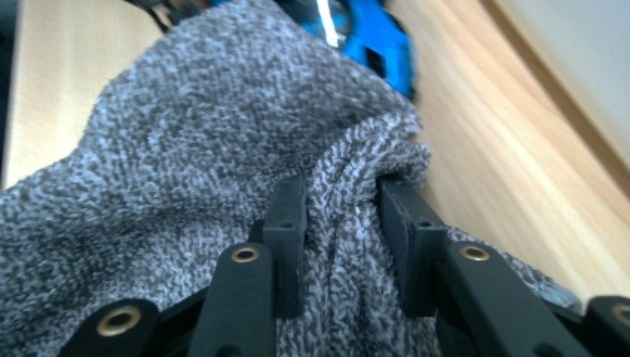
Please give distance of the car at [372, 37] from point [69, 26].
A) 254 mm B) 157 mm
B) 157 mm
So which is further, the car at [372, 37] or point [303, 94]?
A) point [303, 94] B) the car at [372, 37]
B) the car at [372, 37]
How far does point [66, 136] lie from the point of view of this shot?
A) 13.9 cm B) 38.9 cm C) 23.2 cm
A) 13.9 cm
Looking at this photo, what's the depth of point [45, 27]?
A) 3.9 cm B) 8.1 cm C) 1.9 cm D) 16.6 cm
D) 16.6 cm
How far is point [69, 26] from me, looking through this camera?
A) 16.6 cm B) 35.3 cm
A) 16.6 cm
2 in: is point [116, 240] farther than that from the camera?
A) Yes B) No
A) Yes
